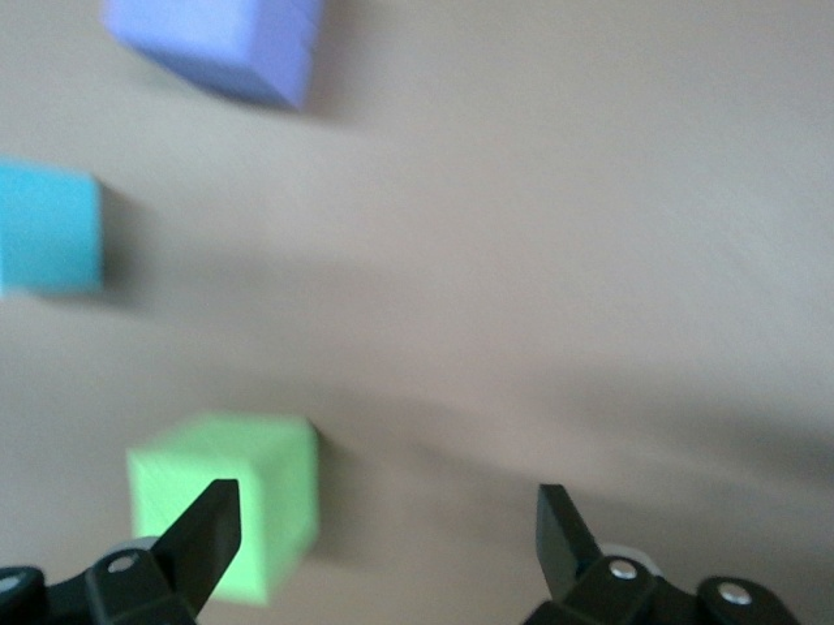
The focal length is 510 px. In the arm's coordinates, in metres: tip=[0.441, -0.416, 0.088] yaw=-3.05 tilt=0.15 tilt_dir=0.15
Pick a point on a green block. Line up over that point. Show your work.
Green block: pixel (262, 449)
Where the gripper would land: (428, 421)
Gap right in the picture ~ -0.071 m
Gap up in the picture ~ -0.003 m
Picture right, in the arm's axes = (cos(yaw), sin(yaw)) = (cos(-3.05), sin(-3.05)) = (-0.996, -0.091)
Picture up, in the arm's axes = (-sin(yaw), cos(yaw)) = (0.091, -0.996)
Move = gap right * picture right + gap up * picture up = -0.071 * (-0.996, -0.091) + (-0.003) * (0.091, -0.996) = (0.070, 0.009) m
Goal = tip + move = (0.441, -0.416) + (0.070, 0.009) = (0.511, -0.407) m
Distance to move = sqrt(0.070**2 + 0.009**2) = 0.071 m
Lined up before moving (within 0.02 m)? 0.071 >= 0.02, so no
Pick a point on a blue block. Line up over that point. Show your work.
Blue block: pixel (50, 220)
Where the gripper would land: (428, 421)
Gap right in the picture ~ -0.182 m
Gap up in the picture ~ 0.105 m
Picture right, in the arm's axes = (cos(yaw), sin(yaw)) = (cos(-3.05), sin(-3.05)) = (-0.996, -0.091)
Picture up, in the arm's axes = (-sin(yaw), cos(yaw)) = (0.091, -0.996)
Move = gap right * picture right + gap up * picture up = -0.182 * (-0.996, -0.091) + 0.105 * (0.091, -0.996) = (0.191, -0.088) m
Goal = tip + move = (0.441, -0.416) + (0.191, -0.088) = (0.632, -0.504) m
Distance to move = sqrt(0.191**2 + (-0.088)**2) = 0.210 m
Lined up before moving (within 0.02 m)? 0.210 >= 0.02, so no
